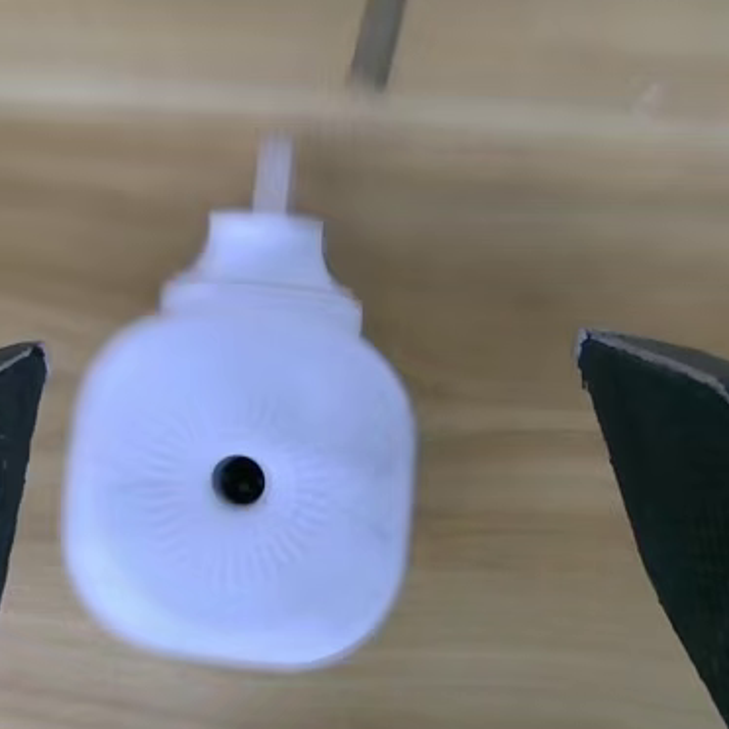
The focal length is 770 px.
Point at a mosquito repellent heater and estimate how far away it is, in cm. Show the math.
Position in the image: (240, 496)
Edges: (81, 387), (413, 416)
Size in the image = √((413 - 81)² + (416 - 387)²) = 333 px
Physical size ≈ 5.4 cm
Distance from the camera = focal length · physical size / size in the image = 770 · 5.4 / 333 = 12.5 cm
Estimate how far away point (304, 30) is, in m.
0.172
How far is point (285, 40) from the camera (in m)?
0.172
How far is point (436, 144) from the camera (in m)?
0.167
